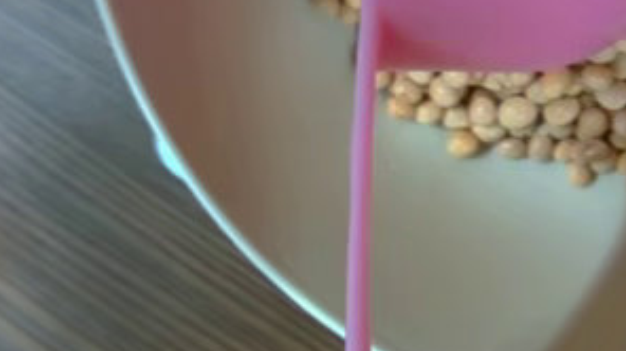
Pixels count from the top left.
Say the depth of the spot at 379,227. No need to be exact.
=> About 139 mm.
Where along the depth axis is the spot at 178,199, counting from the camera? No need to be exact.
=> About 258 mm.
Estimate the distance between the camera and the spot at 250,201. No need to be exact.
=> About 124 mm.
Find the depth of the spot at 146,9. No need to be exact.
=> About 116 mm.
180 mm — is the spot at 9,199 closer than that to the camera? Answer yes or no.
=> No.
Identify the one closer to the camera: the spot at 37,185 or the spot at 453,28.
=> The spot at 453,28.
